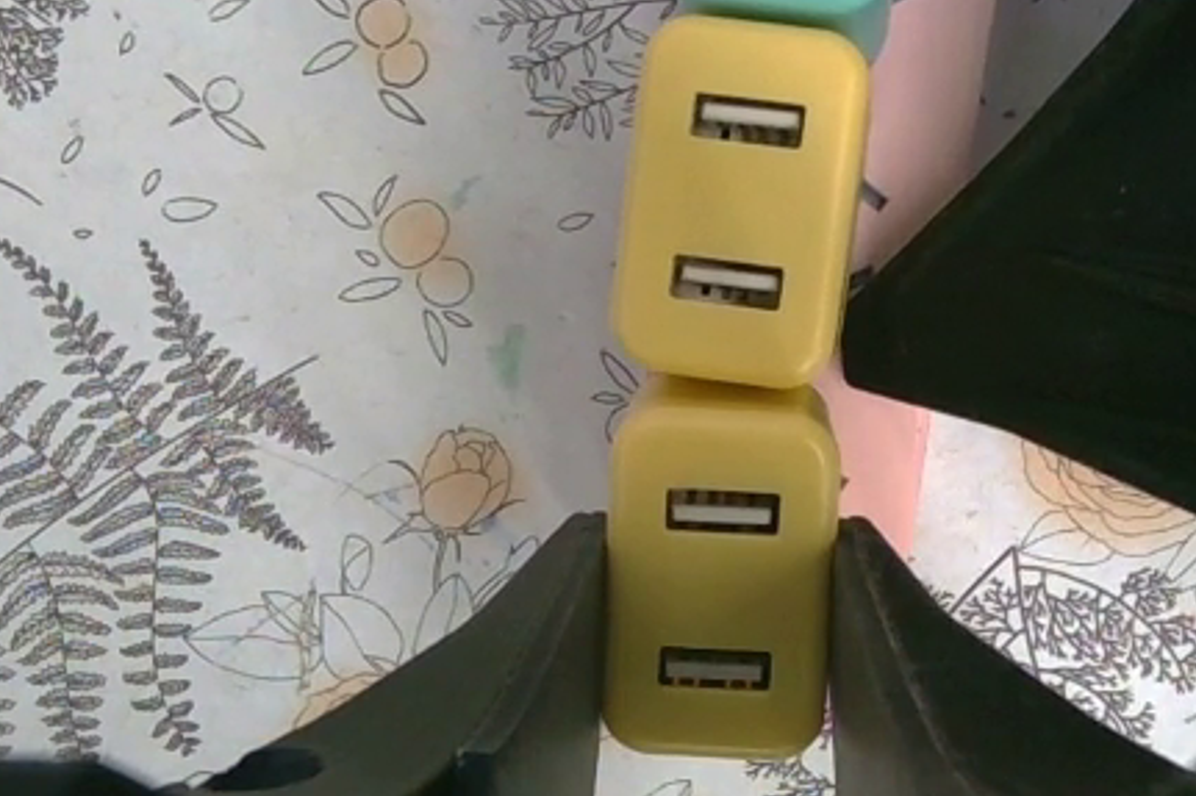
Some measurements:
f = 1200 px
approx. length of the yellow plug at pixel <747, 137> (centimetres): 4
